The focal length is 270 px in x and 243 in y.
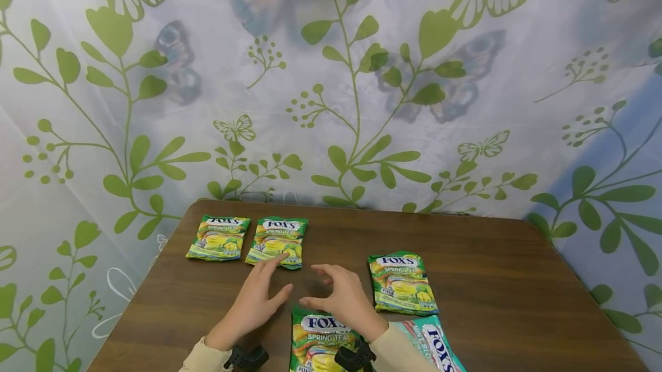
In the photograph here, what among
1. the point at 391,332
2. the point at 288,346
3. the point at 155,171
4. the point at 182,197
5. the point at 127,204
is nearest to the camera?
the point at 391,332

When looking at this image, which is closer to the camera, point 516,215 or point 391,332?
point 391,332

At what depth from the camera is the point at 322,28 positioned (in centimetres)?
49.9

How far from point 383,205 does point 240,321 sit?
53.5 cm

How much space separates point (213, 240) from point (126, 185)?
0.249 metres

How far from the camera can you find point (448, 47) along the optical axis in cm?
50.2

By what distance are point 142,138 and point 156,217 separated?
0.822 feet

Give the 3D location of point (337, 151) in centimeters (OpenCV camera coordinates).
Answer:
(1.6, -9.9, 70.1)

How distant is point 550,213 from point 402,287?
0.513 metres

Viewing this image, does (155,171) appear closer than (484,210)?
Yes

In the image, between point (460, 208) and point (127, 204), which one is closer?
point (127, 204)

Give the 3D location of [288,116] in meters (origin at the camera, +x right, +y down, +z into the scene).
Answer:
(-0.100, -0.183, 0.634)

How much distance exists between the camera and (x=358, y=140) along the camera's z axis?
670 millimetres

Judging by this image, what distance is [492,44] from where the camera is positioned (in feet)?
1.633

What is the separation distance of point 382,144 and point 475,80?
23.4 cm

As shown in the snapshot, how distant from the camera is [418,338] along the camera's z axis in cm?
51.4

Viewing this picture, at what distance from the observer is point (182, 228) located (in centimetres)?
69.4

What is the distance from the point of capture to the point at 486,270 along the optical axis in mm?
683

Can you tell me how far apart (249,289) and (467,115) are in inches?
22.82

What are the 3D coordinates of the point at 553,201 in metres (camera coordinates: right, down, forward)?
(0.597, 0.047, 0.768)

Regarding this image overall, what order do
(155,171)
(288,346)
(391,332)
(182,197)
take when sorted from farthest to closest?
(182,197)
(155,171)
(288,346)
(391,332)

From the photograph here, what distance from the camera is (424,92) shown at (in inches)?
22.60

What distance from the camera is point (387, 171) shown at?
728mm
